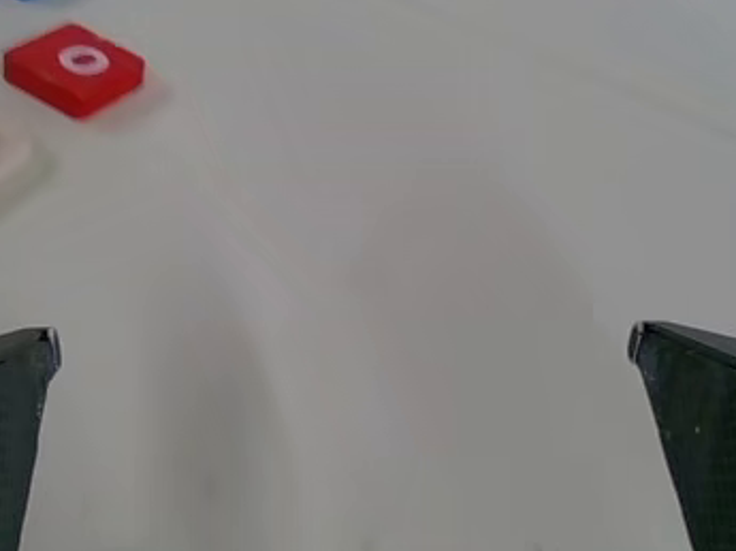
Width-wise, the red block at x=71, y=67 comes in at 3.7cm.
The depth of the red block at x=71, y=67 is 27.7cm.
